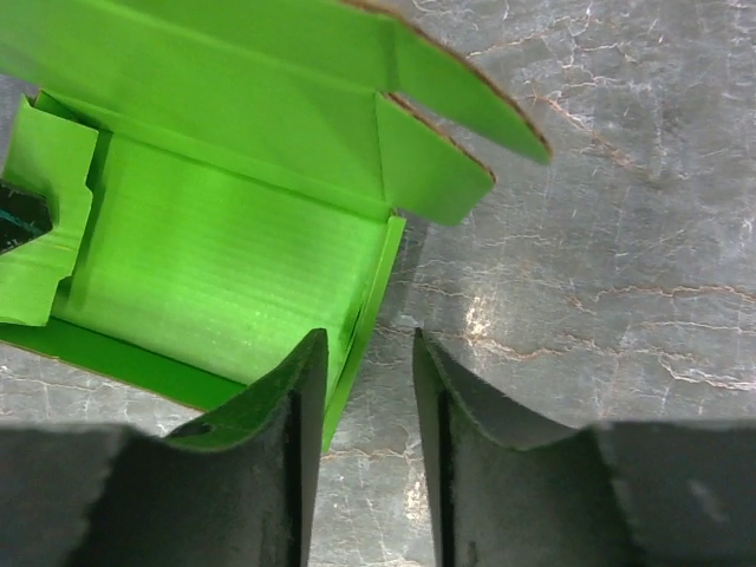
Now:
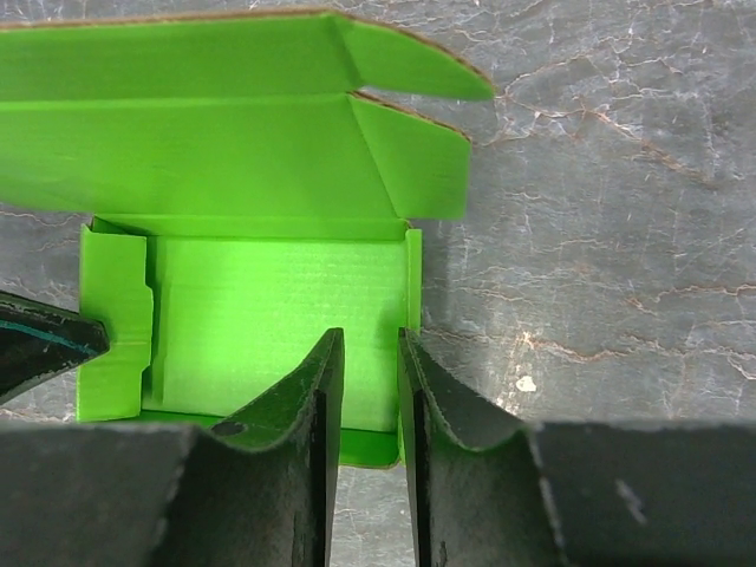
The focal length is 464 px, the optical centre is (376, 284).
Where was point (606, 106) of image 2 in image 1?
[558, 94]
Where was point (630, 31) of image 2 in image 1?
[587, 12]
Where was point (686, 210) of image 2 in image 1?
[631, 209]
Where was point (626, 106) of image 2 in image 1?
[579, 95]
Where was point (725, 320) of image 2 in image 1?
[659, 321]
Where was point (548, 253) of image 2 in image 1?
[491, 248]
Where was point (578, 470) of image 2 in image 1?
on the gripper
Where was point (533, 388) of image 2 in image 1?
hidden
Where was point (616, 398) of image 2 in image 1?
[550, 396]
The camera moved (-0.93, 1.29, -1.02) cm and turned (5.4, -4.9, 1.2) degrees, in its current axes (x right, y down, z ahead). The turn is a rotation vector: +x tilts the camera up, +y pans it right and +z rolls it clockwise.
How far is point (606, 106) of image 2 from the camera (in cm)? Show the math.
Same point in image 1: (558, 94)
Lens distortion: small
With the camera's turn undone = (558, 94) rotated by (-5.4, 4.9, -1.2) degrees = (595, 133)
Disparity in y = 133 - 106 = 27 px
Pixels from centre = 133 - 284 = -151 px
Depth = (focal length * move down - pixels from centre * move ahead) / disparity = (464 * 1.29 - (-151) * (-1.02)) / 27 = (598.56 - 154.02) / 27 = 444.54 / 27 = 16.5 cm
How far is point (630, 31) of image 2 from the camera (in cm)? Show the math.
Same point in image 1: (587, 12)
Lens distortion: small
With the camera's turn undone = (587, 12) rotated by (-5.4, 4.9, -1.2) degrees = (619, 53)
Disparity in y = 53 - 31 = 22 px
Pixels from centre = 53 - 284 = -231 px
Depth = (focal length * move down - pixels from centre * move ahead) / disparity = (464 * 1.29 - (-231) * (-1.02)) / 22 = (598.56 - 235.62) / 22 = 362.94 / 22 = 16.5 cm
